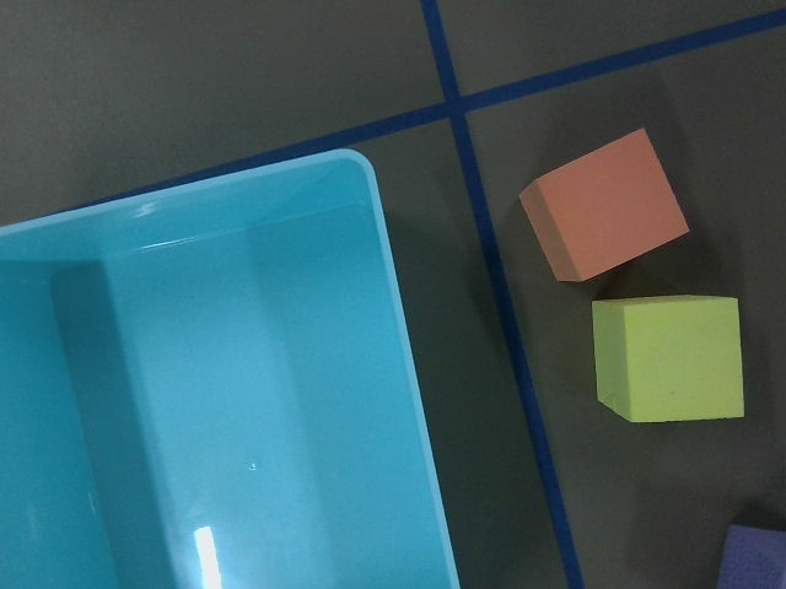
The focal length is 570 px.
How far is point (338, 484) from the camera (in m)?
0.37
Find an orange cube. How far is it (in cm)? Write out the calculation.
Pixel: (603, 205)
Opposite edges: (578, 158), (627, 261)
Size in pixels = sqrt((627 - 578)^2 + (261 - 158)^2) = 114 px
True size ≈ 6.1 cm
Distance = focal length * true size / size in pixels = 570 * 6.1 / 114 = 30.5 cm
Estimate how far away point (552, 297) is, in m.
0.36
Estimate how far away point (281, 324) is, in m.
0.37
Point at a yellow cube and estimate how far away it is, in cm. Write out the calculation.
Pixel: (669, 358)
Opposite edges: (596, 362), (740, 355)
Size in pixels = sqrt((740 - 596)^2 + (362 - 355)^2) = 144 px
True size ≈ 7.8 cm
Distance = focal length * true size / size in pixels = 570 * 7.8 / 144 = 30.9 cm
